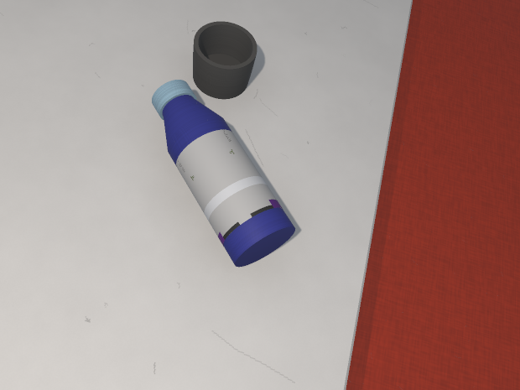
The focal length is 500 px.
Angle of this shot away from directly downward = 30 deg
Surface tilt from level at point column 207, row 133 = 3 deg
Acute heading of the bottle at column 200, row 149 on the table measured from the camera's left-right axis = 59 deg
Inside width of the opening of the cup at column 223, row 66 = 42 mm
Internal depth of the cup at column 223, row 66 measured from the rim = 31 mm
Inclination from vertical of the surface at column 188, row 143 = 51 deg
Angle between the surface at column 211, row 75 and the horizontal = 88 deg
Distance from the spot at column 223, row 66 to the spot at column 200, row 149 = 82 mm
